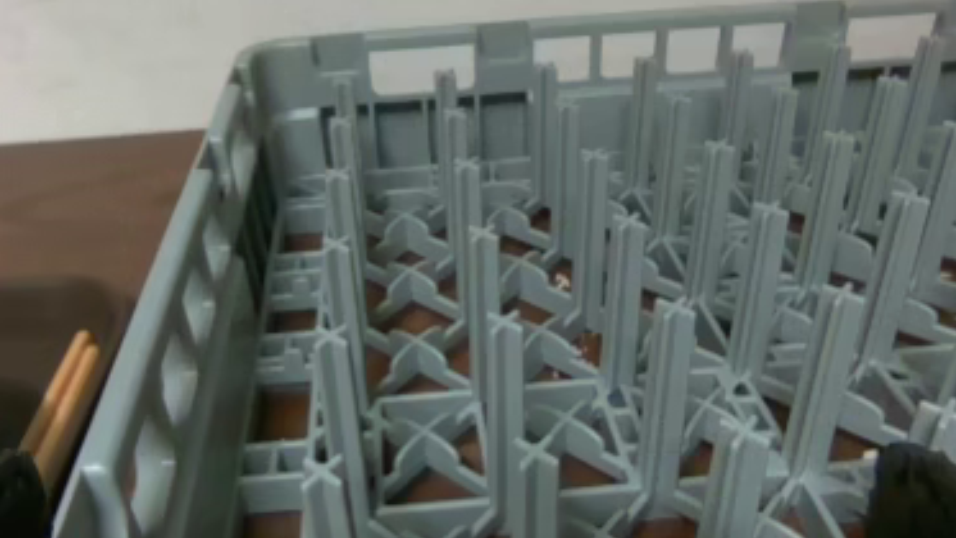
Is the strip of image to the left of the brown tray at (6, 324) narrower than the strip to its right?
yes

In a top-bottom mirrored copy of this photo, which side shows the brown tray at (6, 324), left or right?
left

